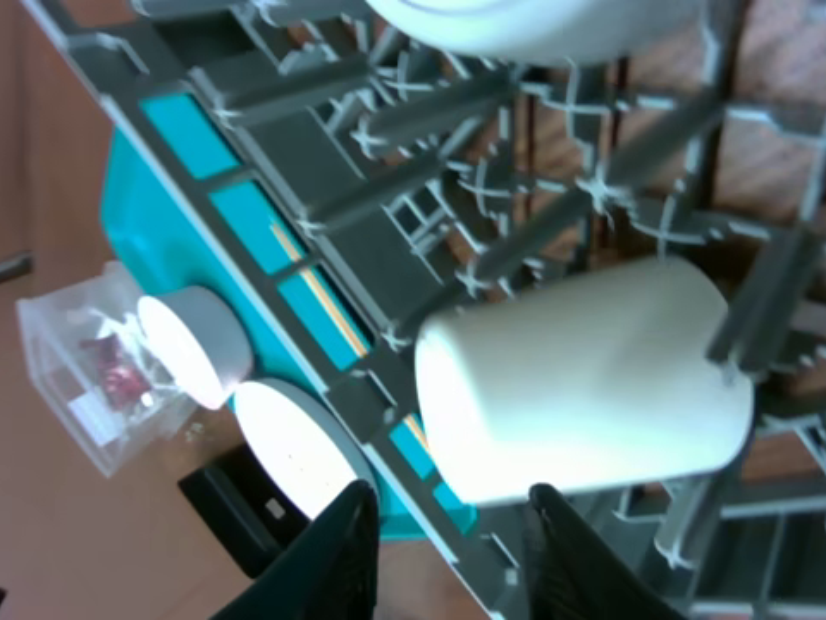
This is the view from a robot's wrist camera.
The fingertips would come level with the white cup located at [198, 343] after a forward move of 33.3 centimeters.
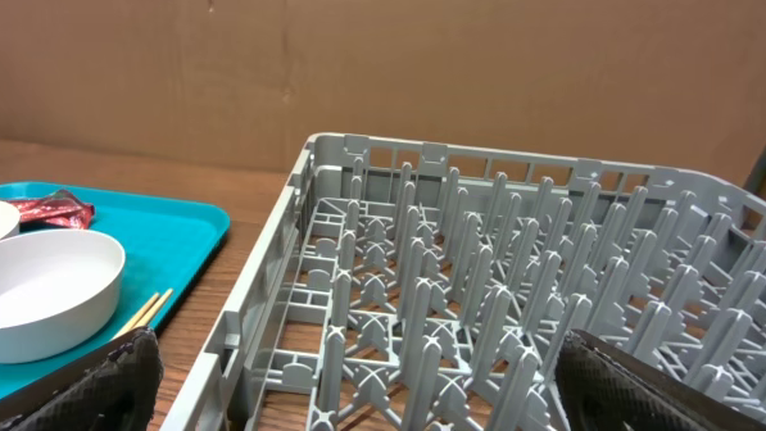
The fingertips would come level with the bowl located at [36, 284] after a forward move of 21.1 centimeters.
